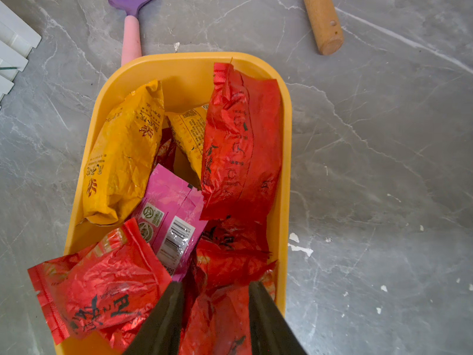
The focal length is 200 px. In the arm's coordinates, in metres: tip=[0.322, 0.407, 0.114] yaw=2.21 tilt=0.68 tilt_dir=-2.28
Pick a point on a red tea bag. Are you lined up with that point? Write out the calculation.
Red tea bag: at (216, 326)
Where the gripper would land, going straight down: (224, 270)
Offset right in the picture ≈ 0.000 m
Offset up in the picture ≈ -0.018 m
Picture right, in the arm's axes = (cos(yaw), sin(yaw)) = (cos(2.21), sin(2.21)) = (-0.597, 0.803)
Picture up, in the arm's axes = (-sin(yaw), cos(yaw)) = (-0.803, -0.597)
Move = offset right × picture right + offset up × picture up = 0.000 × (-0.597, 0.803) + (-0.018) × (-0.803, -0.597) = (0.014, 0.011) m
Target = tip + move = (0.322, 0.407) + (0.014, 0.011) = (0.336, 0.418) m
Distance to move = √(0.014² + 0.011²) = 0.018 m
Lined up (within 0.02 m)? 0.018 < 0.02, so yes
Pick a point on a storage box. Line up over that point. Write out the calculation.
Storage box: at (186, 69)
Where the gripper would land, going straight down: (224, 270)
Offset right in the picture ≈ -0.032 m
Offset up in the picture ≈ 0.152 m
Picture right, in the arm's axes = (cos(yaw), sin(yaw)) = (cos(2.21), sin(2.21)) = (-0.597, 0.803)
Picture up, in the arm's axes = (-sin(yaw), cos(yaw)) = (-0.803, -0.597)
Move = offset right × picture right + offset up × picture up = -0.032 × (-0.597, 0.803) + 0.152 × (-0.803, -0.597) = (-0.103, -0.116) m
Target = tip + move = (0.322, 0.407) + (-0.103, -0.116) = (0.219, 0.291) m
Distance to move = √((-0.103)² + (-0.116)²) = 0.155 m
Lined up already (within 0.02 m)? 0.155 ≥ 0.02, so no
